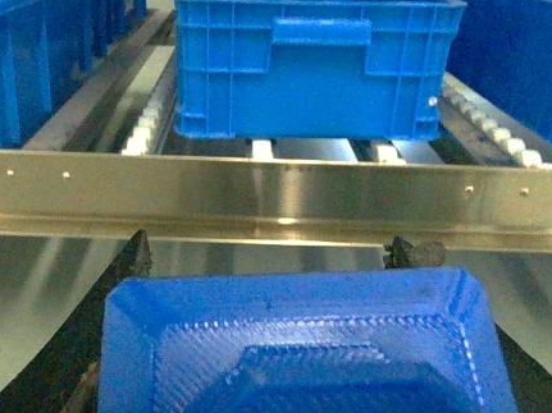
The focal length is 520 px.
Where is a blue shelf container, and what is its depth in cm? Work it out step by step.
Position in the image: (386, 352)
Endpoints: (103, 351), (500, 351)
Apparent span = 500 - 103 = 397 px
Actual span: about 4.7 cm
Distance from the camera = focal length * actual span / apparent span = 520 * 4.7 / 397 = 6.2 cm
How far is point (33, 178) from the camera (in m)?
0.527
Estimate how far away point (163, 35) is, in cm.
116.9
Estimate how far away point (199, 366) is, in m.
0.061
